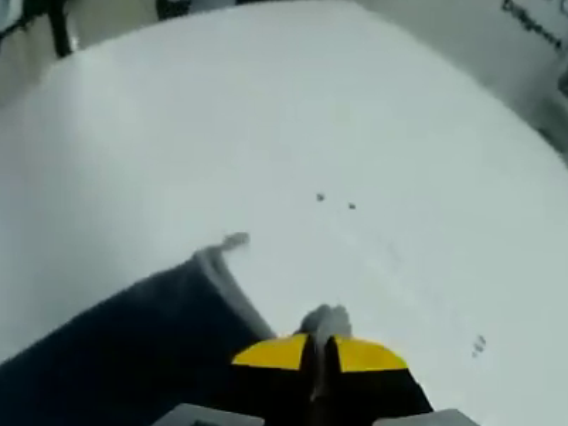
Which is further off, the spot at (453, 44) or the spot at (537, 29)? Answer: the spot at (453, 44)
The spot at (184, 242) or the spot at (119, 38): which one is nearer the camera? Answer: the spot at (184, 242)
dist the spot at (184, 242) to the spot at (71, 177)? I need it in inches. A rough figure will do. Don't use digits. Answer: six inches
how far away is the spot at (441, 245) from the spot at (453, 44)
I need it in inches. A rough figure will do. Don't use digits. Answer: eighty-nine inches
